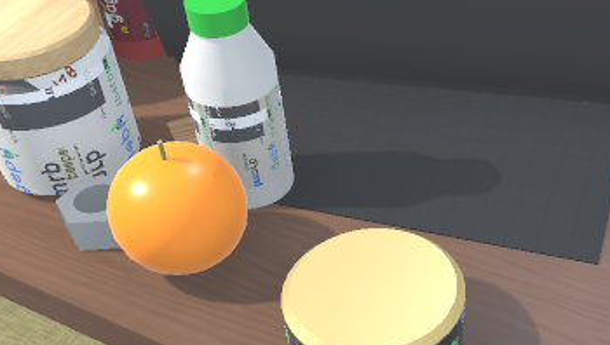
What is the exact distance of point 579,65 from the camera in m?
0.506

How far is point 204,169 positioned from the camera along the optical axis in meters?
0.418

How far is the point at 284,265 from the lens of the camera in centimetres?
44.4

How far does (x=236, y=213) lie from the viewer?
42.3 cm

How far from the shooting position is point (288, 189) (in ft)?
1.608

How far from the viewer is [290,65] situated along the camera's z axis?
22.93 inches

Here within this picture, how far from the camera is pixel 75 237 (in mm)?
465

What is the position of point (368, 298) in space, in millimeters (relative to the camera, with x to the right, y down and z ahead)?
(29, 57, 371)

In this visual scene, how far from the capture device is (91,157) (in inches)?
19.50

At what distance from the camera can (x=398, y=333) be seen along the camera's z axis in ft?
1.156
